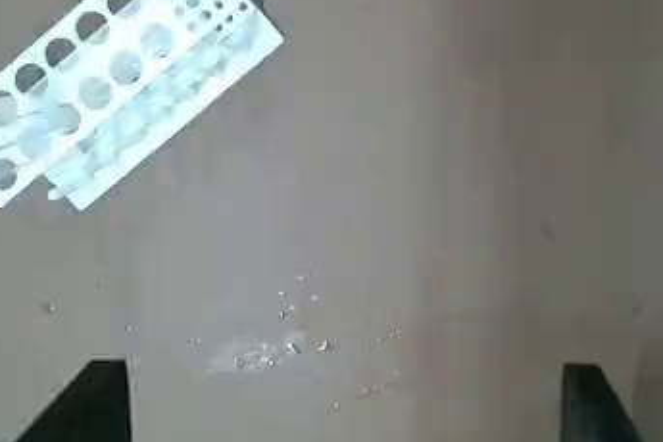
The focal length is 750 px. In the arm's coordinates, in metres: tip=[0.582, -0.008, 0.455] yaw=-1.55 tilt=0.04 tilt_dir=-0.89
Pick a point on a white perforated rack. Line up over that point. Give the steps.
White perforated rack: pixel (141, 56)
Spot straight below the gripper: (371, 138)
Gap right in the picture ≈ -0.154 m
Gap up in the picture ≈ 0.067 m
Picture right, in the arm's axes = (cos(yaw), sin(yaw)) = (cos(-1.55), sin(-1.55)) = (0.021, -1.000)
Picture up, in the arm's axes = (-sin(yaw), cos(yaw)) = (1.000, 0.021)
Move = gap right × picture right + gap up × picture up = -0.154 × (0.021, -1.000) + 0.067 × (1.000, 0.021) = (0.064, 0.155) m
Target = tip + move = (0.582, -0.008) + (0.064, 0.155) = (0.646, 0.147) m
Length of the move = √(0.064² + 0.155²) = 0.168 m
Already lined up (within 0.02 m)? 0.168 ≥ 0.02, so no
